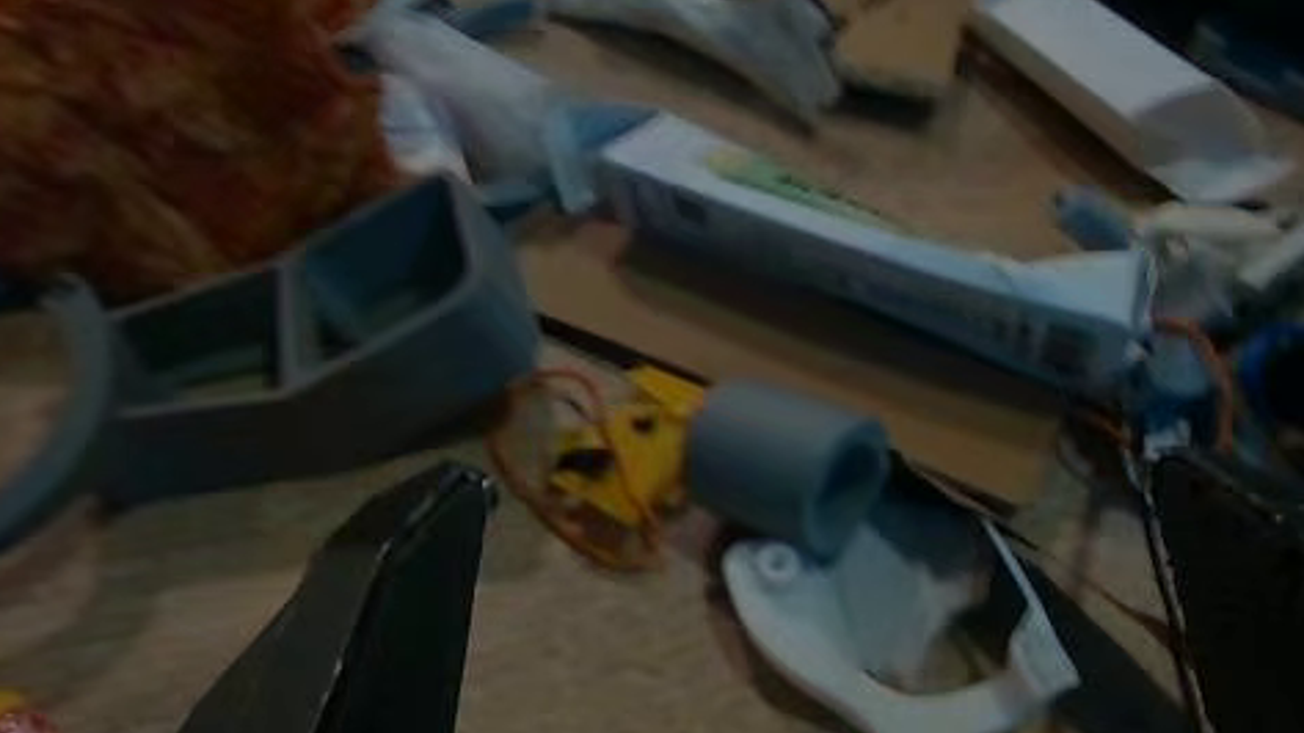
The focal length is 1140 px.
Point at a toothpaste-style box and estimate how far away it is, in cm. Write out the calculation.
Location: (856, 241)
Edges: (599, 173), (1143, 336)
Size in the image = √((1143 - 599)² + (336 - 173)²) = 568 px
Physical size ≈ 12.7 cm
Depth = focal length × physical size / size in the image = 1140 × 12.7 / 568 = 25.5 cm
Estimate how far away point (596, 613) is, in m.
0.209
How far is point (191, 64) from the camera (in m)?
0.259
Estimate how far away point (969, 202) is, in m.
0.311
